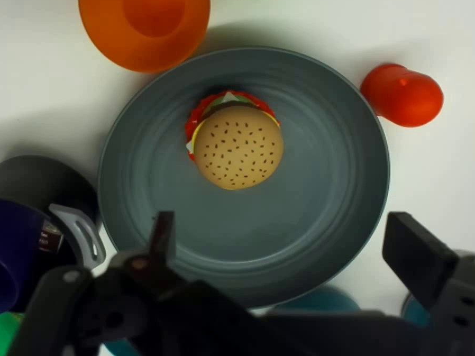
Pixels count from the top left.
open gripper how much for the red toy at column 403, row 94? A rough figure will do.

Roughly 4 cm.

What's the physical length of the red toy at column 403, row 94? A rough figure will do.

Roughly 7 cm.

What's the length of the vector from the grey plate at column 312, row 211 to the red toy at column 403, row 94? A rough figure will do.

Roughly 14 cm.

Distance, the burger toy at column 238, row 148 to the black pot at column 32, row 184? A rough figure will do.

Roughly 16 cm.

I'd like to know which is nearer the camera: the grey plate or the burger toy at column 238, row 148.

The burger toy.

